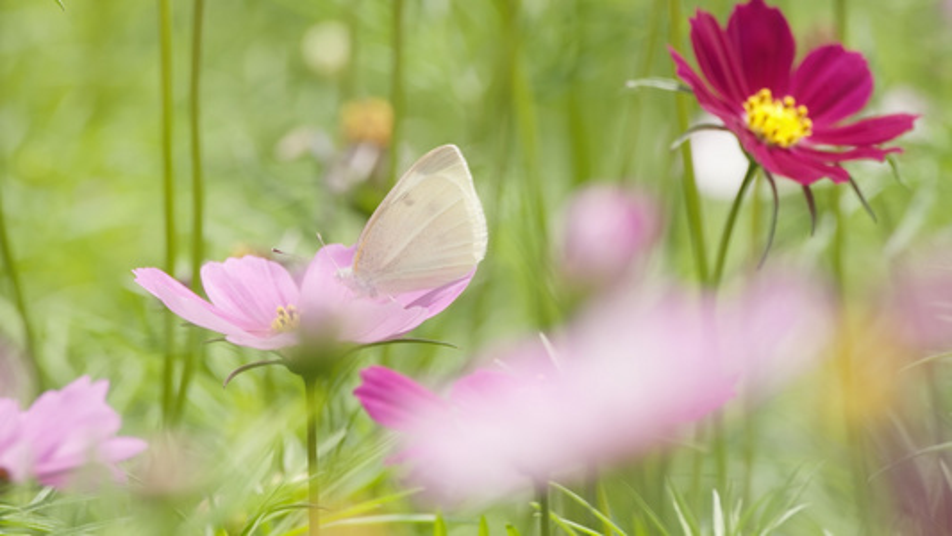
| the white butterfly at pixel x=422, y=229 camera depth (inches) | 13.4 |
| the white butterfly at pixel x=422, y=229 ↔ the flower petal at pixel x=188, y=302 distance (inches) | 2.4 |
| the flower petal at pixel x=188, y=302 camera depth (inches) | 11.4 |
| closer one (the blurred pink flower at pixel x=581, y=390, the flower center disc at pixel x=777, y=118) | blurred pink flower |
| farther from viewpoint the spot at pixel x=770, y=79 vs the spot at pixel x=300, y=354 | spot at pixel x=770, y=79 |
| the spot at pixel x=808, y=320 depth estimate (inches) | 19.2 |
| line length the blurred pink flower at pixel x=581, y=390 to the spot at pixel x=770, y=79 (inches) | 3.7 |
